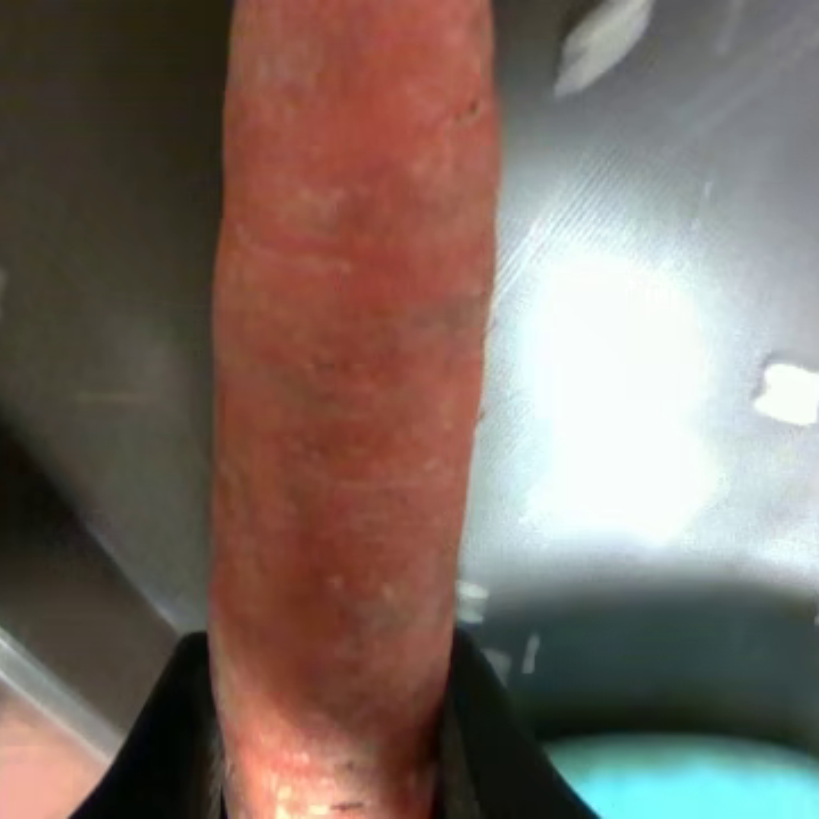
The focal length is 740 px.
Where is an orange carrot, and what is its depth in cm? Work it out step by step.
Position in the image: (346, 387)
Endpoints: (214, 402), (476, 415)
Apparent size = sqrt((476 - 214)**2 + (415 - 402)**2) = 262 px
Physical size ~ 2.0 cm
Depth = focal length * physical size / apparent size = 740 * 2.0 / 262 = 5.6 cm
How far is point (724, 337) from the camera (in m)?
0.067
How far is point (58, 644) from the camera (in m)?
0.107
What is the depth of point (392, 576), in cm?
5.9
